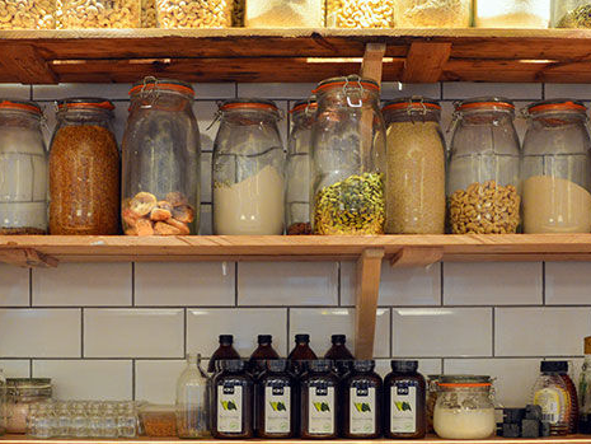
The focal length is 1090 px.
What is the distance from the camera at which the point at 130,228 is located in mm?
2007

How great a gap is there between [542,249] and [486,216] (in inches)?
5.0

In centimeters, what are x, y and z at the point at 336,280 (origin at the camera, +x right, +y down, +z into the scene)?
(9, 12, 230)

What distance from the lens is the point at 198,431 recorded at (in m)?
2.04

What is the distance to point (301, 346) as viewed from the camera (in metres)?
2.16

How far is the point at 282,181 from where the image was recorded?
2.12m

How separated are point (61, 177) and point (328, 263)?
59 centimetres

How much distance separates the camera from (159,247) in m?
1.99

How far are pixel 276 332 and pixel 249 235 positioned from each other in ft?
1.14

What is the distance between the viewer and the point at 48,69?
7.12ft

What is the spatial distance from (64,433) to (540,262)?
1050 mm

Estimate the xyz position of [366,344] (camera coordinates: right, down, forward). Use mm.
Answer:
(142, 244, 2192)

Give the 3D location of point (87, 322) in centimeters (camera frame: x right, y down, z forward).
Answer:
(-44, 21, 230)

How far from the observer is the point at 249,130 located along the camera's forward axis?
2.13 m

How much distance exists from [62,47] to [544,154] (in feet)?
3.12

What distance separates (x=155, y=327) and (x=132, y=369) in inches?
4.0

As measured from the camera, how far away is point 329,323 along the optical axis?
90.4 inches

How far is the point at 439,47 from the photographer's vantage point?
6.67 feet
